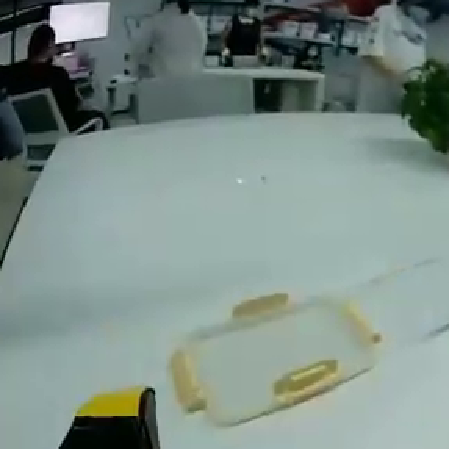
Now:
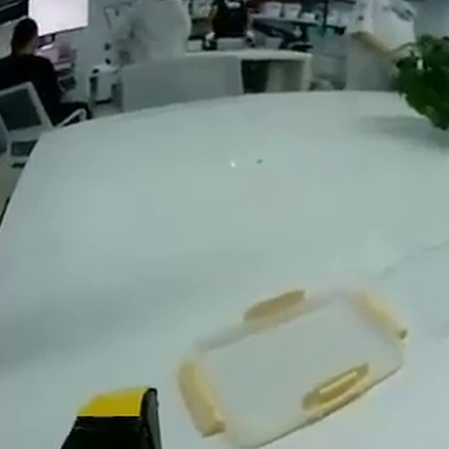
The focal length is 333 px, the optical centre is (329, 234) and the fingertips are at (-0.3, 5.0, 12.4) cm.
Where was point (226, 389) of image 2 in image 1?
[210, 374]
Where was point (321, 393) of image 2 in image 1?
[292, 380]
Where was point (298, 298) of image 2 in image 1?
[282, 300]
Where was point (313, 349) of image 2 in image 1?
[291, 346]
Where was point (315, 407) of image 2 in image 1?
[286, 393]
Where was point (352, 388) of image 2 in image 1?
[322, 381]
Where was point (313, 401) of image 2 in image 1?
[284, 387]
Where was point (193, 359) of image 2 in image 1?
[184, 347]
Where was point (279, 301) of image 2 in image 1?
[265, 301]
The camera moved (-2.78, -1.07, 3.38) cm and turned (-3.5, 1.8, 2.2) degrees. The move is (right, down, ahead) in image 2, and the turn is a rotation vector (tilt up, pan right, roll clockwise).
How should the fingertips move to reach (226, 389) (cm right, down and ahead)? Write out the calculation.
Match in image 1: (210, 374)
Lens distortion: significant, but it mostly cancels in the depth
With the camera's turn undone = (210, 374) rotated by (3.5, -1.8, -2.2) degrees = (206, 357)
Parallax in y = 357 - 389 = -32 px
Pixels from centre = 357 - 234 = 123 px
Depth = (focal length * move down - pixels from centre * move ahead) / parallax = (333 * (-1.07) - 123 * 3.38) / (-32) = (-356.31 - 415.74) / (-32) = -772.05 / (-32) = 24.1 cm
Right of the camera ~ -8.4 cm
Down from the camera ~ 12.6 cm
From the fingertips = (right, down, depth) - fingertips = (-8.4, 12.6, 24.1) - (-0.3, 5.0, 12.4) = (-8.1, 7.6, 11.7) cm
Is that point where the fingertips would close? no
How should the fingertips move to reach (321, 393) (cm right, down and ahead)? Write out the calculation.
Match in image 1: (292, 380)
Lens distortion: significant, but it mostly cancels in the depth
With the camera's turn undone = (292, 380) rotated by (3.5, -1.8, -2.2) degrees = (288, 358)
Parallax in y = 358 - 393 = -35 px
Pixels from centre = 358 - 234 = 124 px
Depth = (focal length * move down - pixels from centre * move ahead) / parallax = (333 * (-1.07) - 124 * 3.38) / (-35) = (-356.31 - 419.12) / (-35) = -775.43 / (-35) = 22.2 cm
Right of the camera ~ -0.6 cm
Down from the camera ~ 11.6 cm
From the fingertips = (right, down, depth) - fingertips = (-0.6, 11.6, 22.2) - (-0.3, 5.0, 12.4) = (-0.3, 6.6, 9.8) cm
Is that point where the fingertips would close? no
